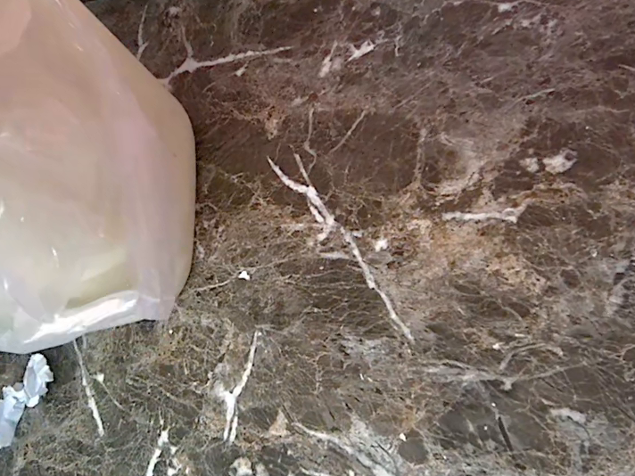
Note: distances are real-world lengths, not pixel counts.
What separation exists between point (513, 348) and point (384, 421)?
0.264 feet

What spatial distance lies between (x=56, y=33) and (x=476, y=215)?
0.259 meters

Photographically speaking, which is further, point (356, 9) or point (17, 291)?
point (356, 9)

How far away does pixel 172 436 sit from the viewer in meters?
0.408

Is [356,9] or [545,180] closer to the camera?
[545,180]

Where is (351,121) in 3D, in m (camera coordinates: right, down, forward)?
(0.021, -0.075, 0.430)

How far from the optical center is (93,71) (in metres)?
0.333

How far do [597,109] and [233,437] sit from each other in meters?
0.287

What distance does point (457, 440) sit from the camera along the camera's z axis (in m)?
0.336

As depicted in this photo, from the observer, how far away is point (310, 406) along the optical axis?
375 mm

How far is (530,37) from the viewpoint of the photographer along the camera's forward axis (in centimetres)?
39.6

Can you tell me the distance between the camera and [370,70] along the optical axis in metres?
0.437

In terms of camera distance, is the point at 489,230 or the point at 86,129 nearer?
the point at 86,129

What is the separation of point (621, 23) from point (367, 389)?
24.8cm

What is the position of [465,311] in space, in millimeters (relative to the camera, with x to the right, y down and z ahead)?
(82, 40, 357)

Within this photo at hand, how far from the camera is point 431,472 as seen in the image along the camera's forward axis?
0.336m

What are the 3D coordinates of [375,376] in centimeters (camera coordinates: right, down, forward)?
(3.2, 7.8, 36.5)

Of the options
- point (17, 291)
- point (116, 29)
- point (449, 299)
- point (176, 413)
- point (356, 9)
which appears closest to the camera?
point (17, 291)

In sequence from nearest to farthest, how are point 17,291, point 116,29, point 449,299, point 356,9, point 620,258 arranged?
point 17,291 < point 620,258 < point 449,299 < point 356,9 < point 116,29

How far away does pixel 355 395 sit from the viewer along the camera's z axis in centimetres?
36.6

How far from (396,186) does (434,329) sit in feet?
0.299

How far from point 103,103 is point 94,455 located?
0.249 meters

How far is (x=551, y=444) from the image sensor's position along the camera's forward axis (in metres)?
0.319
